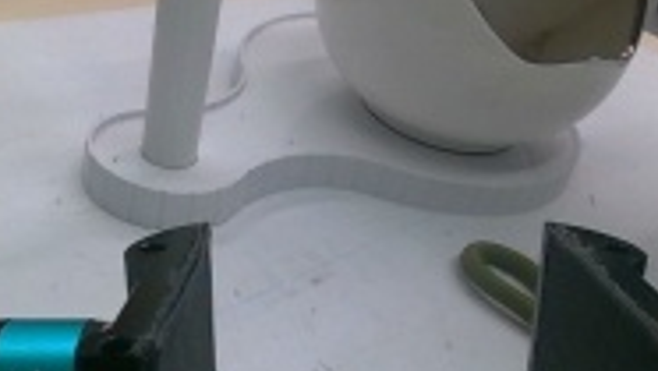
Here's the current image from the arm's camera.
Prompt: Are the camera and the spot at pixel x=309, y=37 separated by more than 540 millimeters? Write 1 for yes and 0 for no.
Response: 0

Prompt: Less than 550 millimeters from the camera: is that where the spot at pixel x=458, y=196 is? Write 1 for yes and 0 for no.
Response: 1

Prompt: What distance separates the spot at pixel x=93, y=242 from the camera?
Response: ~248 millimeters

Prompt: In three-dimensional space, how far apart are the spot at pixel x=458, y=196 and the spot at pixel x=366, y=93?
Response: ~56 millimeters

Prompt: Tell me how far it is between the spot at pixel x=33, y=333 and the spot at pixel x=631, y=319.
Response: ~67 millimeters

